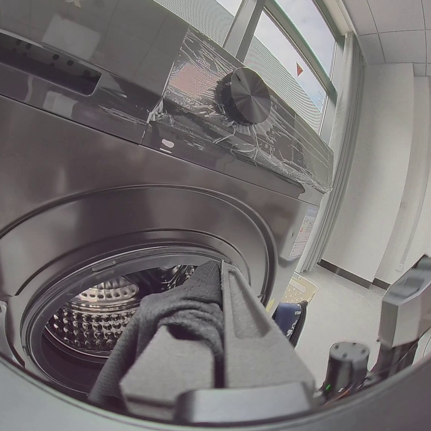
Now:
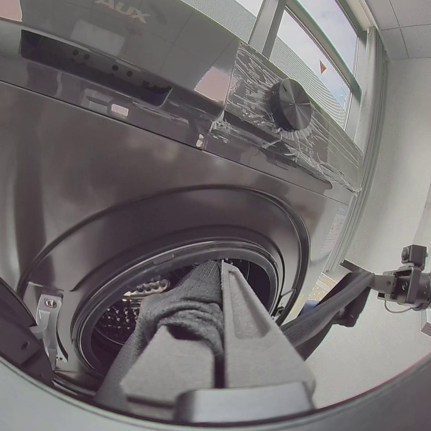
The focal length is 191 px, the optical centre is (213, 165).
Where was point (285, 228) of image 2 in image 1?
[247, 230]
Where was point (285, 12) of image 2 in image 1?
[263, 13]
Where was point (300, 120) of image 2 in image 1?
[258, 113]
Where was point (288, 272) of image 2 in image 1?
[254, 276]
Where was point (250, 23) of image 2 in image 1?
[228, 23]
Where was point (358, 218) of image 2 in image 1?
[334, 218]
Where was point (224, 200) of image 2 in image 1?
[171, 200]
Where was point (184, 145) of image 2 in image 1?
[119, 139]
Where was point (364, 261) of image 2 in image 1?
[341, 261]
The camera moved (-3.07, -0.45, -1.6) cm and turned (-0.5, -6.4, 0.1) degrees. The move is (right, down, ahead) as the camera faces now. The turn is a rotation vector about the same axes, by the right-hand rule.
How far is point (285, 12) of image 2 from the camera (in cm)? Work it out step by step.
In image 1: (263, 13)
Lens distortion: too large to triangulate
Depth ~ 106.6 cm
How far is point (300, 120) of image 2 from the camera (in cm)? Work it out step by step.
In image 1: (258, 113)
Lens distortion: too large to triangulate
Depth ~ 19.7 cm
